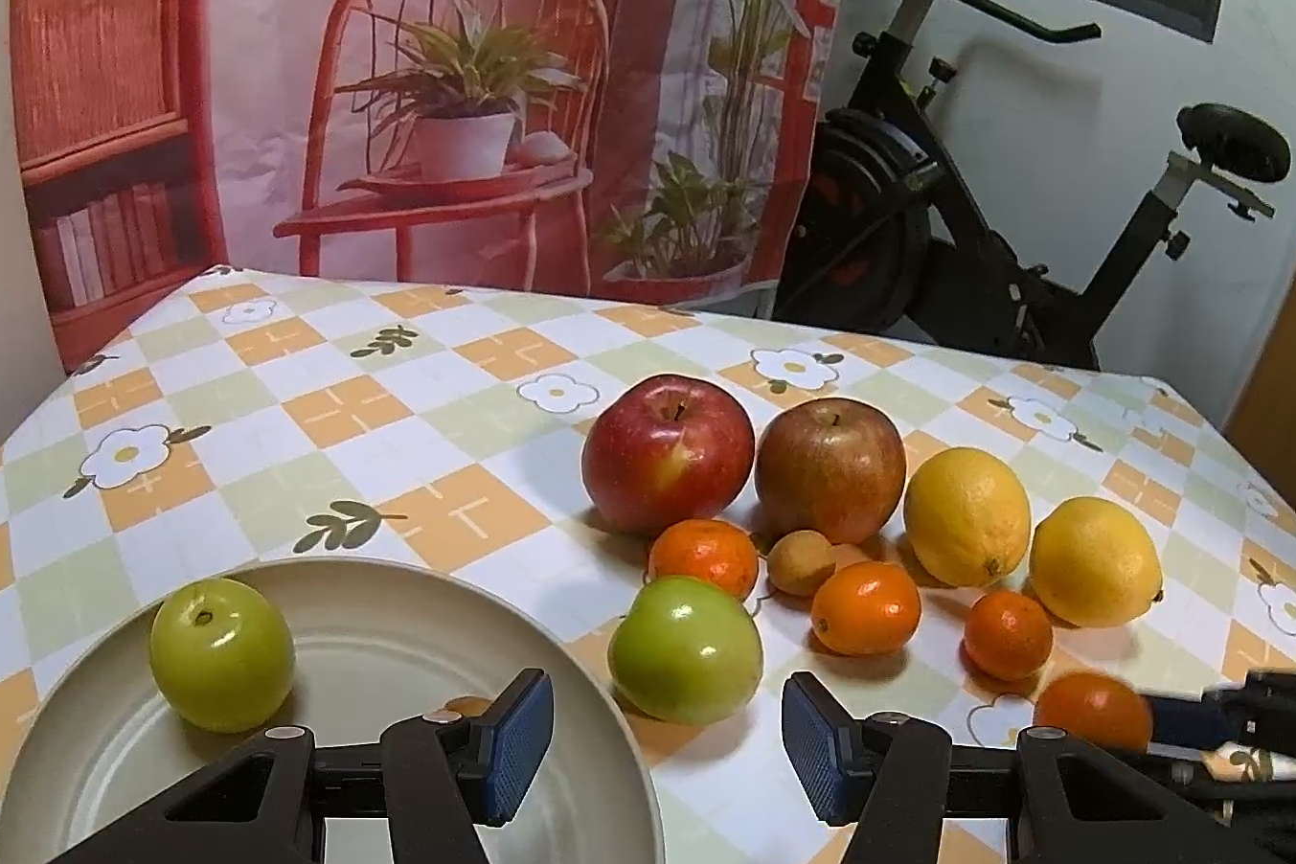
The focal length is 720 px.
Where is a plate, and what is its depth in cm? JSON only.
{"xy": [393, 641], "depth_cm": 22.4}
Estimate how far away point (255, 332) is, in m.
0.40
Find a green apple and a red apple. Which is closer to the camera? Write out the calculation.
Green apple: at (686, 654), depth ≈ 20.6 cm
Red apple: at (670, 455), depth ≈ 26.0 cm
Depths: 20.6 < 26.0
Answer: green apple
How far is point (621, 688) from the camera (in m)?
0.21
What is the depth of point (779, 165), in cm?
117.5
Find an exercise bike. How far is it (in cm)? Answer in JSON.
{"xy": [867, 261], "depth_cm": 131.5}
